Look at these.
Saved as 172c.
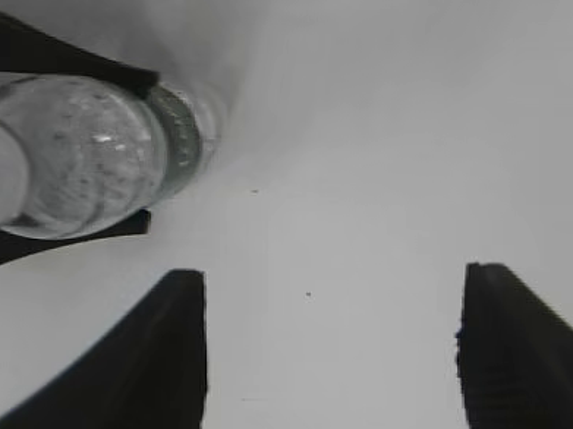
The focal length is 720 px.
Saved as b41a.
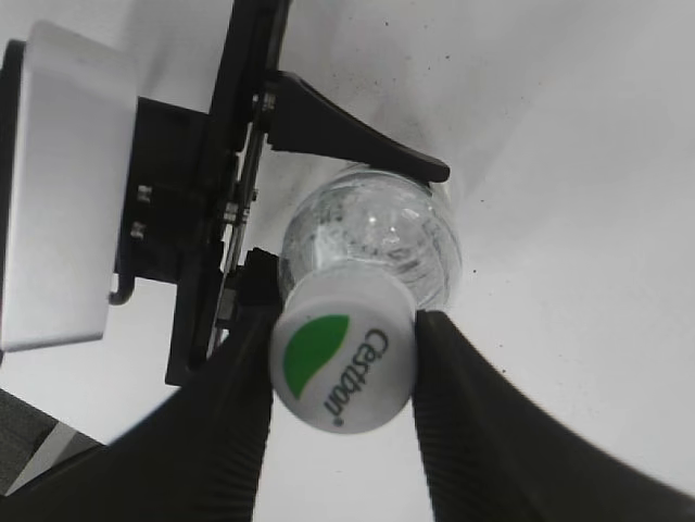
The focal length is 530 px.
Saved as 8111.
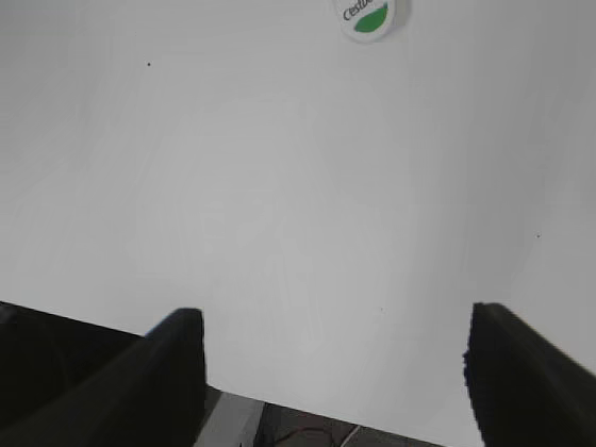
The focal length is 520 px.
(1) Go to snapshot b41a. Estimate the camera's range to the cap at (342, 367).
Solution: About 4.1 in.
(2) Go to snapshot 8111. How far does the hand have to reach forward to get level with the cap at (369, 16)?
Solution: About 7.5 in.
